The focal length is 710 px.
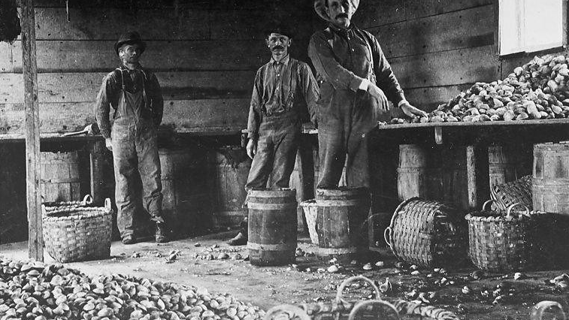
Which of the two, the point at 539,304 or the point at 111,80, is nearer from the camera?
the point at 539,304

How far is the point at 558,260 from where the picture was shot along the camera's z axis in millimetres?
4861

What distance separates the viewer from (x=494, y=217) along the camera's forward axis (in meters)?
4.89

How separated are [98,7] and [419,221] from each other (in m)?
4.97

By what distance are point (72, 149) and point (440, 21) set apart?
401 cm

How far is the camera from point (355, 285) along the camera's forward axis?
4561 mm

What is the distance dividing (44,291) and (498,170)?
11.7 feet

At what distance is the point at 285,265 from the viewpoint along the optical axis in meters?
5.26

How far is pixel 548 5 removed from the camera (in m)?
6.45

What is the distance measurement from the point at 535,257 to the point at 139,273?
283 cm

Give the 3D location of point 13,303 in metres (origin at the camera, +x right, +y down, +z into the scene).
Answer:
(-1.37, 0.73, 3.57)

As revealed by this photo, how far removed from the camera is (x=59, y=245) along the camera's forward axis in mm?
5556

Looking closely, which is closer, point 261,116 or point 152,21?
point 261,116

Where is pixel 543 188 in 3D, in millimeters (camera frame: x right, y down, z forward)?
(1779, 194, 4907)

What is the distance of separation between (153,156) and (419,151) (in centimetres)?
256

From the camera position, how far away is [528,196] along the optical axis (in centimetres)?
534

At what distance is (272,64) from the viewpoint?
6.25 metres

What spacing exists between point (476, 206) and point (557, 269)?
102 centimetres

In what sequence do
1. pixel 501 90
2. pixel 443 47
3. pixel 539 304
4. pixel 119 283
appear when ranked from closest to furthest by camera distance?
pixel 539 304
pixel 119 283
pixel 501 90
pixel 443 47

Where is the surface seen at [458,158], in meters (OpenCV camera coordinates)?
(1.42, -0.01, 5.82)

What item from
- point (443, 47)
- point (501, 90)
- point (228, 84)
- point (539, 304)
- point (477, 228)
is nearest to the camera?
point (539, 304)

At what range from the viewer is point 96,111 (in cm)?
665

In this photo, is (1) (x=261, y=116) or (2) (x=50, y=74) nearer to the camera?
(1) (x=261, y=116)
